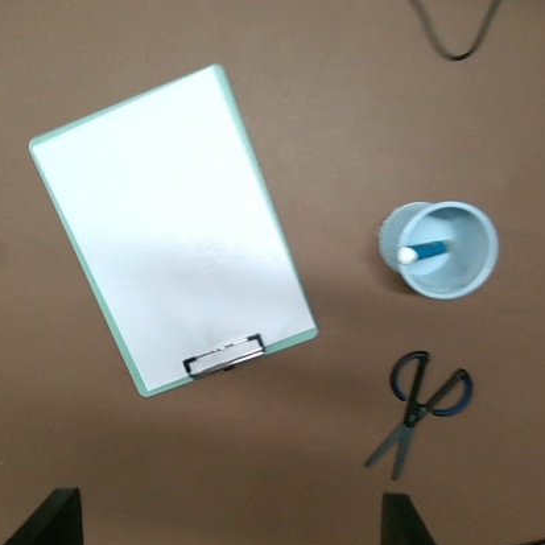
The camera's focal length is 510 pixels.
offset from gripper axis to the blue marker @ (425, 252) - right 6 inches; up 3 inches
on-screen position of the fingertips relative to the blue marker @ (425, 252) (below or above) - below
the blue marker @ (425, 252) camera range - 19 inches
